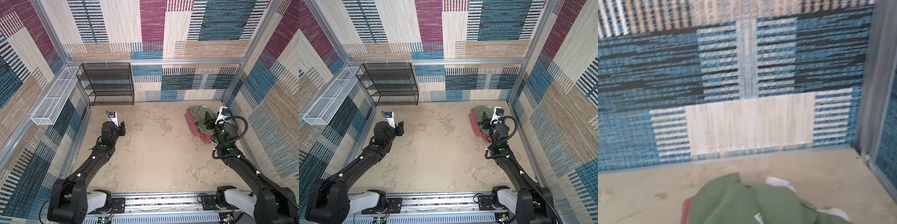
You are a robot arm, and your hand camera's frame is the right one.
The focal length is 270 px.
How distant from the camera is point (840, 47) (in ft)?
1.68

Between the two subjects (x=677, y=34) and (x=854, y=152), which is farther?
(x=854, y=152)

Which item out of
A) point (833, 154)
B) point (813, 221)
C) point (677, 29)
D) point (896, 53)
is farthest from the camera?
point (833, 154)

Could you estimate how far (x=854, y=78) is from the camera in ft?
1.79

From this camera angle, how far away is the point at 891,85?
0.52m

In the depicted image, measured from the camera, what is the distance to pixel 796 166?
21.00 inches

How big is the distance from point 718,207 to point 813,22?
331 mm

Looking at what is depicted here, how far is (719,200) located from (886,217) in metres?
0.26

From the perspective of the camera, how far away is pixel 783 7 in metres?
0.46

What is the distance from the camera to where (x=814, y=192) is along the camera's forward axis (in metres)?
0.48

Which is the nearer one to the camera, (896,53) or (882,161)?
(896,53)

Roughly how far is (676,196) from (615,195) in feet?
0.37

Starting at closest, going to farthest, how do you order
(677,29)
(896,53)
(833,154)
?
(677,29) < (896,53) < (833,154)

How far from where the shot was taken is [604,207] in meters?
0.45

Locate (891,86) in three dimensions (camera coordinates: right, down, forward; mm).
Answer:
(246, -43, 522)

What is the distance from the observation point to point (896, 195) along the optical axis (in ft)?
1.77

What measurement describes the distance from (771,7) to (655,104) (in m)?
0.27

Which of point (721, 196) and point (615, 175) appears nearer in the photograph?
point (721, 196)

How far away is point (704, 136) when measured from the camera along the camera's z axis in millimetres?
554

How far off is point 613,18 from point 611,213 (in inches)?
12.22

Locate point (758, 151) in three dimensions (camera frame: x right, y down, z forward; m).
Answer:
(0.017, 0.076, 0.589)

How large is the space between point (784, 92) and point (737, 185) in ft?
0.80

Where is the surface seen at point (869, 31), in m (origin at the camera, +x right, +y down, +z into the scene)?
(0.205, -0.134, 0.504)
